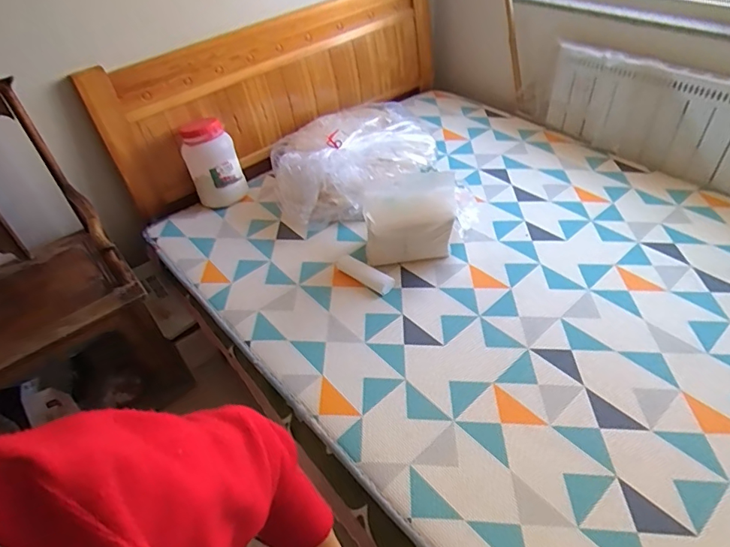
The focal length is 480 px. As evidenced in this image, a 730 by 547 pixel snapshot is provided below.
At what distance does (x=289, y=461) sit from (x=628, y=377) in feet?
3.064

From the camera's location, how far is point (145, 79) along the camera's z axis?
1.412m

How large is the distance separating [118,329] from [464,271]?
1029 millimetres

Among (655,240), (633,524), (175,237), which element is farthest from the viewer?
(175,237)

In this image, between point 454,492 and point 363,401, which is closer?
point 454,492

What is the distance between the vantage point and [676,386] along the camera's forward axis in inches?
41.67

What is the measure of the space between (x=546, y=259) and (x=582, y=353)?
0.334 m

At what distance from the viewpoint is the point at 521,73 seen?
6.114 feet

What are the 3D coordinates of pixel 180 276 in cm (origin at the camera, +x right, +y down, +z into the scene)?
(-57.5, 0.9, 148.9)

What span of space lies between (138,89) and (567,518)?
155.0 centimetres

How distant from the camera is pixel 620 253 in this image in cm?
136.1

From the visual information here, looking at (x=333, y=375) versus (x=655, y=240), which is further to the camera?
(x=655, y=240)

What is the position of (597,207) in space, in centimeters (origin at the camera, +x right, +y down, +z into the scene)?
(74.5, -21.2, 153.4)

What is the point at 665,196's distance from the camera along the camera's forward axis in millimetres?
1566

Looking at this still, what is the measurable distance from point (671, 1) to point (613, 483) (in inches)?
57.02

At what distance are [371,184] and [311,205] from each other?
0.234 metres

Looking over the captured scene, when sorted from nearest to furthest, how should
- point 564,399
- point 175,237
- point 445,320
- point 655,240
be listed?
point 564,399, point 445,320, point 655,240, point 175,237

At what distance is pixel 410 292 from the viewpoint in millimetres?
1344

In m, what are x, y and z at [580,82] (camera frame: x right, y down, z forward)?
(0.787, -0.696, 1.744)

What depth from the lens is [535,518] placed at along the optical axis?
0.898 metres

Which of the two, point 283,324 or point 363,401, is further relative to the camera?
point 283,324

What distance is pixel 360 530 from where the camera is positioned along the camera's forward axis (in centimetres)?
121.4

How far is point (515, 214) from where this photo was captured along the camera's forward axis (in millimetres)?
1537
